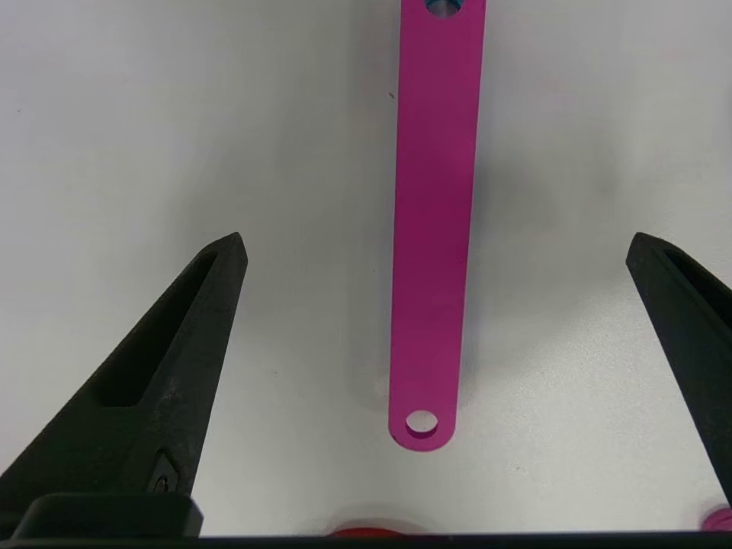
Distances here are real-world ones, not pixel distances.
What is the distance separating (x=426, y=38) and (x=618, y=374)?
113mm

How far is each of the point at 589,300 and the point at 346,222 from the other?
7.6 cm

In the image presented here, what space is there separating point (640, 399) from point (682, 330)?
6.6cm

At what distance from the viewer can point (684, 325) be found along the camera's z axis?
0.303 ft

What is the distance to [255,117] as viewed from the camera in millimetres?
140

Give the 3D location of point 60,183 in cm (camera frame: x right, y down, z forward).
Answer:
(-9.0, -2.7, 15.1)

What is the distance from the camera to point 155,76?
14.0 cm

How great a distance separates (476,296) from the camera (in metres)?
0.146

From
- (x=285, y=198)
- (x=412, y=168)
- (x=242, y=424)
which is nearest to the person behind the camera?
(x=412, y=168)

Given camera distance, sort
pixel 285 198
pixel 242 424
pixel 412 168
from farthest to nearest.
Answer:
pixel 242 424 > pixel 285 198 > pixel 412 168

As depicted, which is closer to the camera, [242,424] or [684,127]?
[684,127]

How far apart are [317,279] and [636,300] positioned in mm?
96

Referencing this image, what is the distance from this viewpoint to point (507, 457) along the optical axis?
6.24 inches

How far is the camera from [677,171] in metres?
0.130

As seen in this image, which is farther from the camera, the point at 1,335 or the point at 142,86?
the point at 1,335

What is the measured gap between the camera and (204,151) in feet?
0.471

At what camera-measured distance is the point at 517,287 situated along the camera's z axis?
14.4 centimetres

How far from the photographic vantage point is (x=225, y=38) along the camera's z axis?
0.135 meters

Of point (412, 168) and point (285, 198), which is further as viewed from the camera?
point (285, 198)

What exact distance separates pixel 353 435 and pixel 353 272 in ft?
0.181

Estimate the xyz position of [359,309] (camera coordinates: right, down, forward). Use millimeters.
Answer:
(-2, 11, 151)

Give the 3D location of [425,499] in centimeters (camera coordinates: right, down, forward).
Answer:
(2.1, 7.6, 16.6)

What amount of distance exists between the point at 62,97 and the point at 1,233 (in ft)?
0.154
